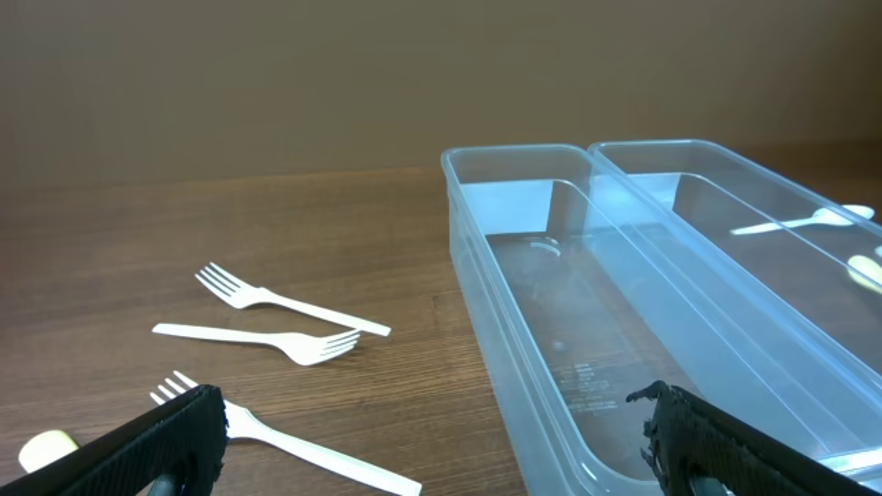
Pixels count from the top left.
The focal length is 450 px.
What lateral offset do the fingertips have to make up to be aligned with the white spoon near column 824, row 218 in millimetres? Roughly is fine.
Right by 278 millimetres.
So how far away from us is the white spoon near column 824, row 218 in this picture in millimetres? Roughly is fine.
About 322 millimetres.
